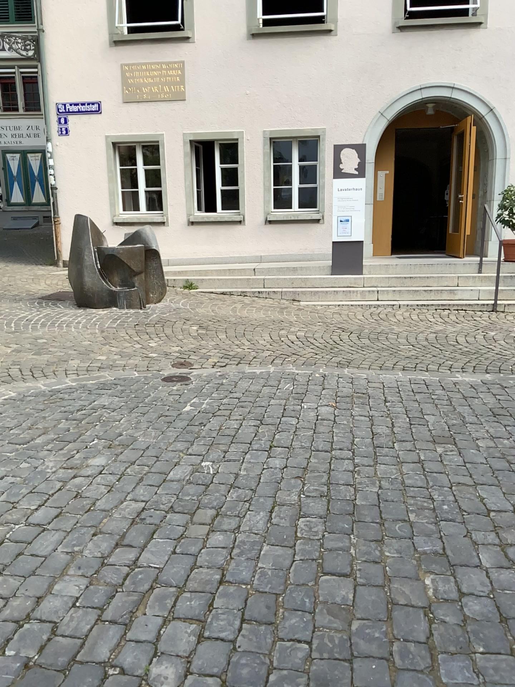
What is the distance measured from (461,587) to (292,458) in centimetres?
128

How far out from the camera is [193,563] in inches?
88.2

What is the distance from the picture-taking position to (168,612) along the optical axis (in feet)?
6.49

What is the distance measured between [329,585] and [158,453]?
4.86ft

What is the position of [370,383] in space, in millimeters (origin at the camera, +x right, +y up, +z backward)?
(934, -354, -4746)

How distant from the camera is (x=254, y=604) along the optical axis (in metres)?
2.02

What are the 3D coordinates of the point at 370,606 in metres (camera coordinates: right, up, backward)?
(0.40, -0.94, -2.01)

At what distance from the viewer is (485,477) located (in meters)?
3.03

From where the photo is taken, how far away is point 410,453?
11.0 ft

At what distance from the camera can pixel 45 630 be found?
190 centimetres

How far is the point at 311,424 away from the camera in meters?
3.82

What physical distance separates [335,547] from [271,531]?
291 millimetres

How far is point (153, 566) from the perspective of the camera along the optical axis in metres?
2.22

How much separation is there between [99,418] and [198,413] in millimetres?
682

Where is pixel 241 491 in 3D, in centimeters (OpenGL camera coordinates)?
(-9, -75, -285)

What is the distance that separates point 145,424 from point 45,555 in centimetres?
152

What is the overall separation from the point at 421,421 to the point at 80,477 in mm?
2261

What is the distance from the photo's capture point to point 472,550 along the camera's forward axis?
237 centimetres
